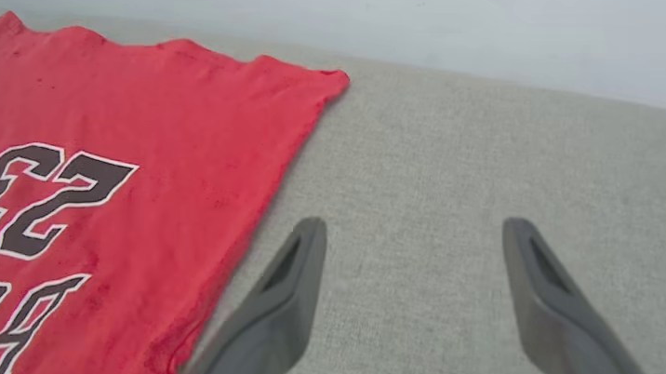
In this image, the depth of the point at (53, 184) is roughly 31.4 cm.
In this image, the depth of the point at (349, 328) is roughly 23.2 cm.
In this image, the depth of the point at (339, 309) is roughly 23.9 cm.
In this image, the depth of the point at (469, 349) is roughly 22.0 cm.
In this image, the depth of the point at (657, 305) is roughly 23.0 cm.
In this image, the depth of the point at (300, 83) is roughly 39.0 cm.
